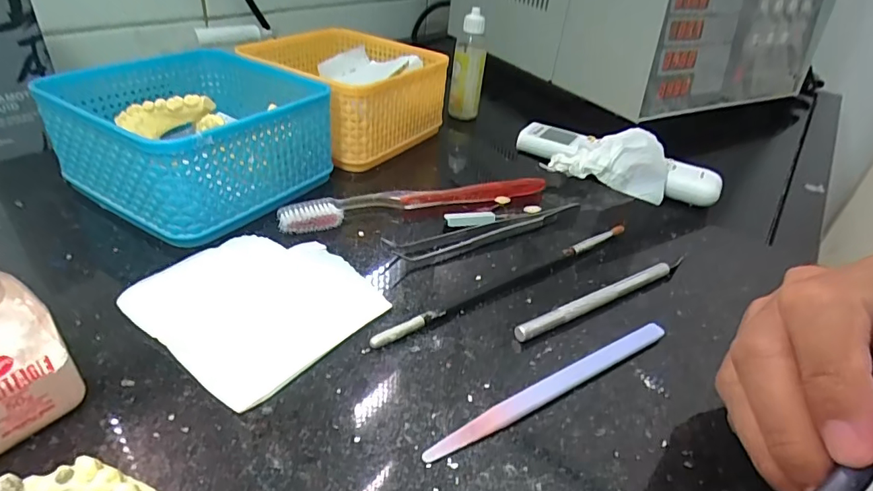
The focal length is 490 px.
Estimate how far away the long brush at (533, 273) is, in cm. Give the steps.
Edge pixels: (369, 345), (625, 228)
Real size parallel to the image plane ~ 15.7 cm
Size in pixels = sqrt((625 - 369)**2 + (345 - 228)**2) = 281 px
Distance = focal length * real size / size in pixels = 490 * 15.7 / 281 = 27.4 cm
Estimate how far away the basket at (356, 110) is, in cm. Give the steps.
Edge pixels: (235, 52), (446, 74)
Real size parallel to the image plane ~ 17.9 cm
Size in pixels = sqrt((446 - 235)**2 + (74 - 52)**2) = 212 px
Distance = focal length * real size / size in pixels = 490 * 17.9 / 212 = 41.4 cm
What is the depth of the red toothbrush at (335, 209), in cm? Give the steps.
Edge pixels: (277, 222), (543, 178)
Real size parallel to the image plane ~ 18.0 cm
Size in pixels = sqrt((543 - 277)**2 + (222 - 178)**2) = 270 px
Distance = focal length * real size / size in pixels = 490 * 18.0 / 270 = 32.7 cm
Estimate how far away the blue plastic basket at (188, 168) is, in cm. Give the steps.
Edge pixels: (60, 172), (330, 125)
Real size parallel to the image plane ~ 17.7 cm
Size in pixels = sqrt((330 - 60)**2 + (172 - 125)**2) = 274 px
Distance = focal length * real size / size in pixels = 490 * 17.7 / 274 = 31.7 cm
